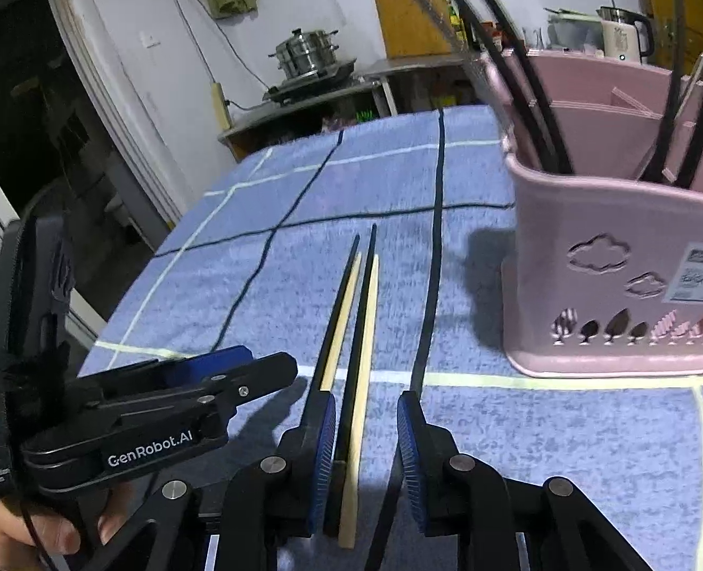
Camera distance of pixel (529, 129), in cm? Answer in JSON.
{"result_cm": 10.0}
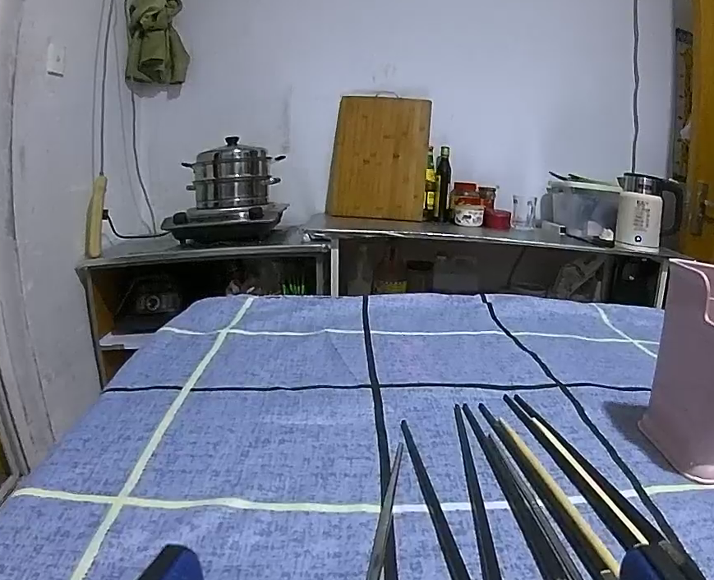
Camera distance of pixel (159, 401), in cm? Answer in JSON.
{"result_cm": 39.0}
